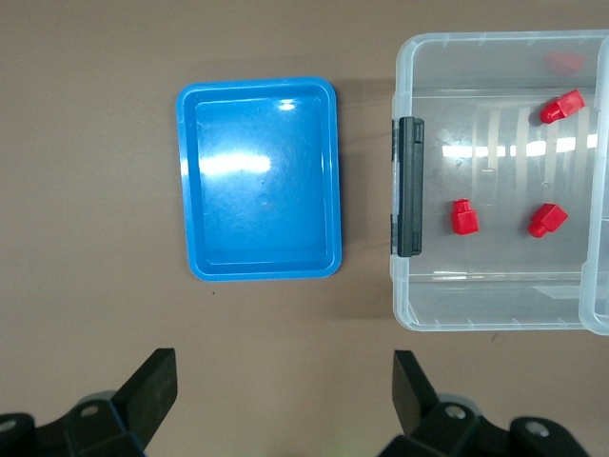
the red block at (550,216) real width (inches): 1.6
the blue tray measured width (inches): 10.3
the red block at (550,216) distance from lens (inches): 23.8
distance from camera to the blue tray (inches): 25.0
